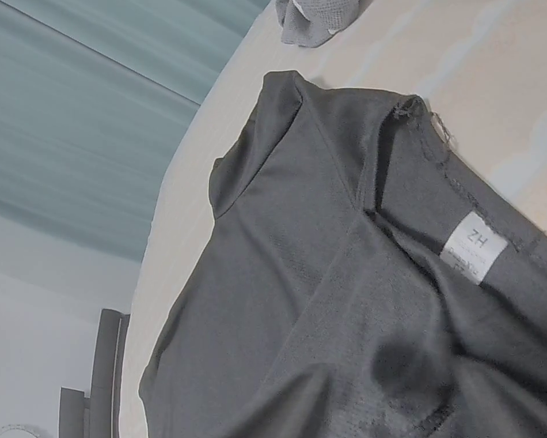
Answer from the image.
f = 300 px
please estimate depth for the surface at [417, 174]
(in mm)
The camera is 123 millimetres from the surface at [417, 174].
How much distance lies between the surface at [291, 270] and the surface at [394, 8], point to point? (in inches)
They're about 8.6 inches apart.
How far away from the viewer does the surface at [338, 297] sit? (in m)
That's 0.153 metres.
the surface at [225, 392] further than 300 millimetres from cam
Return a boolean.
False
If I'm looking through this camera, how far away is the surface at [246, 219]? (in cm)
It's roughly 27.5 centimetres from the lens.
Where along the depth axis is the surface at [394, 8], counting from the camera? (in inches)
Depth: 7.7 inches.
